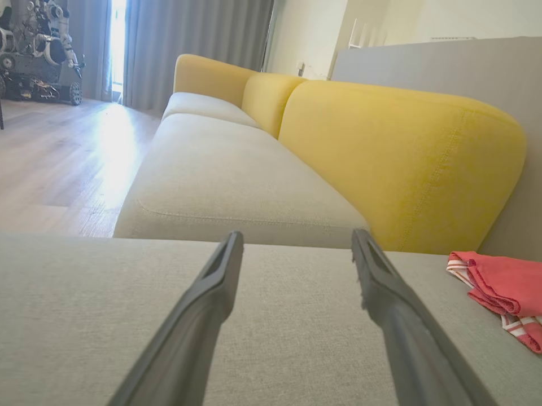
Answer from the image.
Work out how far the striped hem at column 515, row 326 is from the camera's viewpoint.
(A) 30 cm (B) 21 cm

(A)

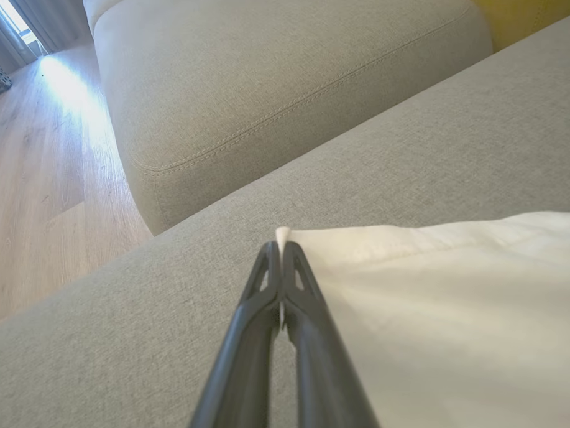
Work out how far the white sleeve at column 473, row 310 is from the camera's viewpoint.
(A) 12 cm (B) 6 cm

(A)

